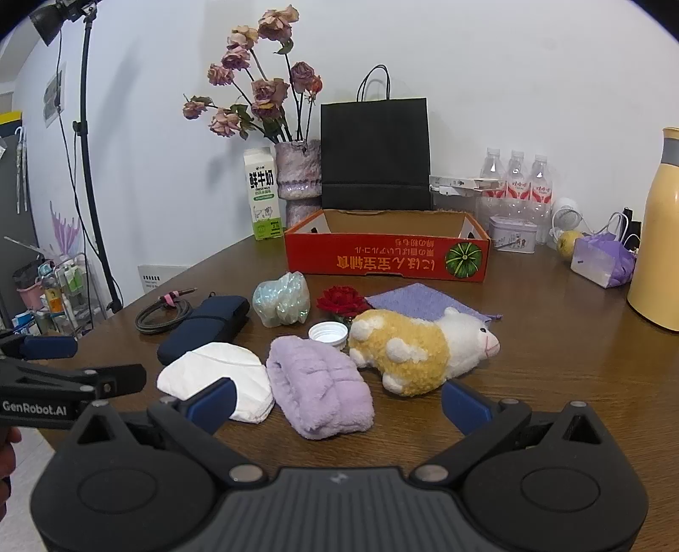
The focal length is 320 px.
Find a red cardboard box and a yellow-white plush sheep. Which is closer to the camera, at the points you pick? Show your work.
Red cardboard box: at (411, 244), depth: about 46.3 cm
Yellow-white plush sheep: at (416, 353), depth: about 23.0 cm
Compare the depths: 23.0 < 46.3
Answer: yellow-white plush sheep
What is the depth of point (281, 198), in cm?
75.8
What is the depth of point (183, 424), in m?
0.072
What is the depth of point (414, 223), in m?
0.666
